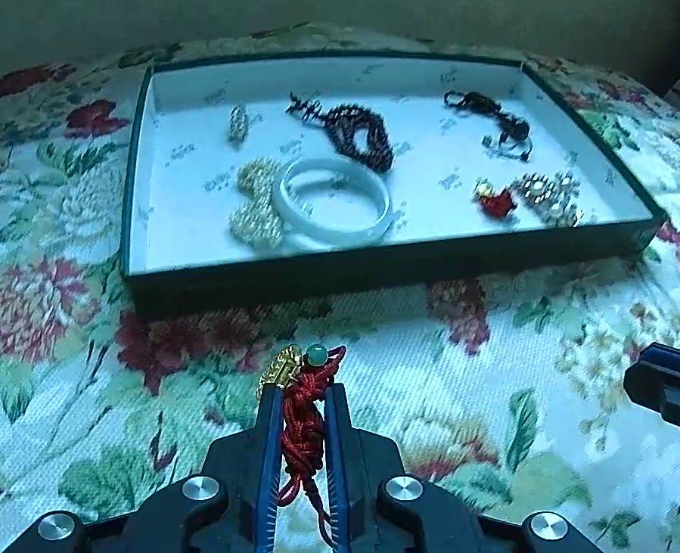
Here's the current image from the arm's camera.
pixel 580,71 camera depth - 546 mm
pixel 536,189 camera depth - 290 mm
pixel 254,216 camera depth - 247 mm
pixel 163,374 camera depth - 194 mm
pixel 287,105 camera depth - 341 mm
